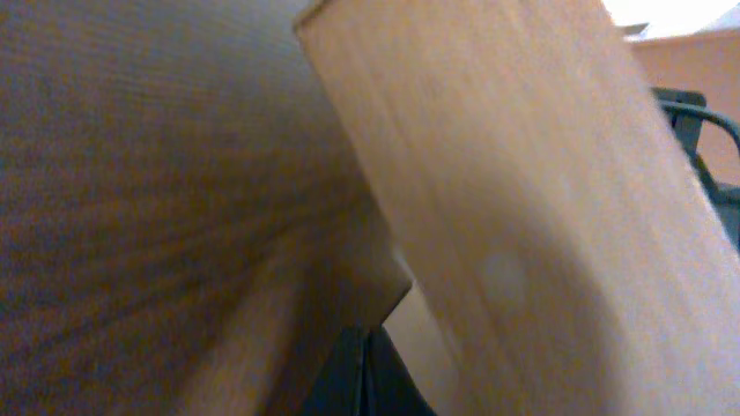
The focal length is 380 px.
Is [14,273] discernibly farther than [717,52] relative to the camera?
No

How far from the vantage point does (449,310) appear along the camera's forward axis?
71mm

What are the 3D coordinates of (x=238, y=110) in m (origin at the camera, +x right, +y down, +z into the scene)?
(-0.039, -0.029, 0.109)

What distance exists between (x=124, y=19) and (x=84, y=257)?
0.050 m

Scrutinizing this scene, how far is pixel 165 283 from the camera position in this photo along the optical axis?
89 millimetres

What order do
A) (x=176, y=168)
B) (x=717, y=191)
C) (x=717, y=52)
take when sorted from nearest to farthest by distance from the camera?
1. (x=176, y=168)
2. (x=717, y=191)
3. (x=717, y=52)

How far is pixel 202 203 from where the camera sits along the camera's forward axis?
0.098 m

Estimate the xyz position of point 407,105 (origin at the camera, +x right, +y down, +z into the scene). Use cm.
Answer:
(0.6, -1.9, 6.8)

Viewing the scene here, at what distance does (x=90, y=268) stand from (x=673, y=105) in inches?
15.01

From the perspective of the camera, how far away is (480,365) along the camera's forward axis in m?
0.071

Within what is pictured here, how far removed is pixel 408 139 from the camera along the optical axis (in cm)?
6.9

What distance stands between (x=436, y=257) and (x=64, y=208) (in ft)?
0.230

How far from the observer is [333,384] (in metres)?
0.063

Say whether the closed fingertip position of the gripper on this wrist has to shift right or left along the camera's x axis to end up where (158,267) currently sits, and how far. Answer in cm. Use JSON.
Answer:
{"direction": "left", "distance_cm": 4.9}

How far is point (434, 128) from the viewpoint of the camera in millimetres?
68

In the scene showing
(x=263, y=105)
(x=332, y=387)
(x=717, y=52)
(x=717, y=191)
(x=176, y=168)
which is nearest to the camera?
(x=332, y=387)

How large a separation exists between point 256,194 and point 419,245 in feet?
0.213

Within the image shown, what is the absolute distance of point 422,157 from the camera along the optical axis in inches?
2.72

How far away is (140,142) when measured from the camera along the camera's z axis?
0.082 meters

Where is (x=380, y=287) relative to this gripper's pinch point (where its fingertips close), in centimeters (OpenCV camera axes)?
(0.6, 1.1, 11.8)

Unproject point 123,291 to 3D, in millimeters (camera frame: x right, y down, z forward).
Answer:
(-53, 18, 80)

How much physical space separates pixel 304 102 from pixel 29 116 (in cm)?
8.5

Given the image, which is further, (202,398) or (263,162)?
(263,162)

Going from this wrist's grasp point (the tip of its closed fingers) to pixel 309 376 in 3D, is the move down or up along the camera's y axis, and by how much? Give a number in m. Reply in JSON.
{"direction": "down", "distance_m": 0.032}

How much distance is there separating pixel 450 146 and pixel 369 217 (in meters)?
0.127

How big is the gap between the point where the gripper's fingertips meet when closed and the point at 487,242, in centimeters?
4.4

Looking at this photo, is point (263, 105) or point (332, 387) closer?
point (332, 387)
